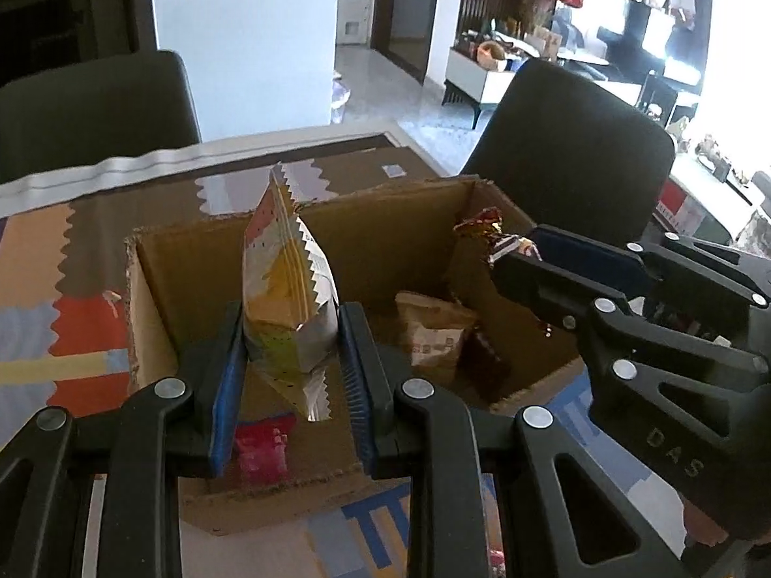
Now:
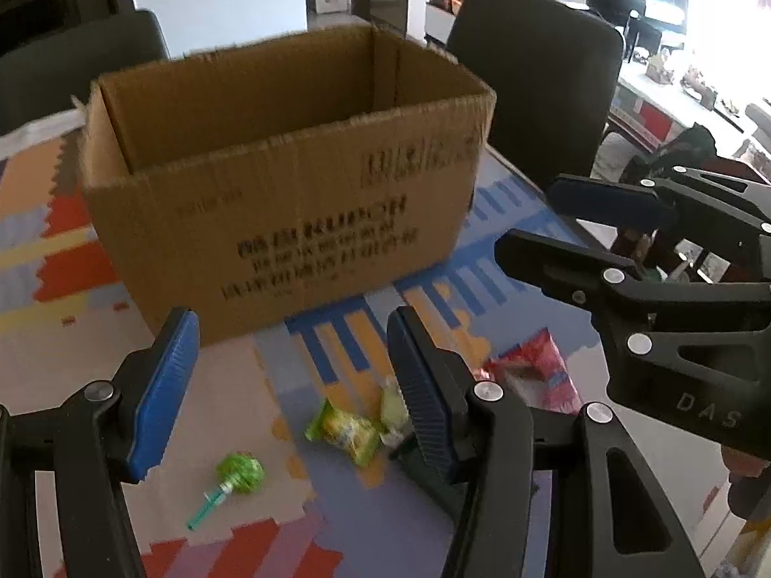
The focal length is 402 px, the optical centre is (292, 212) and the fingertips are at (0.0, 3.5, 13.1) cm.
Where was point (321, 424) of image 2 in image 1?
out of view
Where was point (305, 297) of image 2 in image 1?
[361, 482]
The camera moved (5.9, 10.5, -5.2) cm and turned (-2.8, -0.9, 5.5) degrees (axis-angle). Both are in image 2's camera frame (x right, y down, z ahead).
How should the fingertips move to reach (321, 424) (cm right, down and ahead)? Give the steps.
Same point in image 1: out of view, so can't triangulate
Depth by eye ≈ 20.7 cm
Right of the camera ≈ 1.7 cm
Down from the camera ≈ 12.2 cm
From the fingertips = (right, down, depth) - fingertips = (1.7, 12.2, 20.7) - (0.0, 3.5, 13.1) = (1.7, 8.7, 7.6) cm
Would closing now pinch that exact spot? no
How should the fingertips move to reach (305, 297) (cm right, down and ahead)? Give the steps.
Same point in image 1: (361, 482)
Lens distortion: too large to triangulate
Depth by eye ≈ 26.6 cm
Right of the camera ≈ 0.9 cm
Down from the camera ≈ 5.8 cm
From the fingertips = (right, down, depth) - fingertips = (0.9, 5.8, 26.6) - (0.0, 3.5, 13.1) = (0.9, 2.3, 13.5) cm
Would closing now pinch that exact spot? no
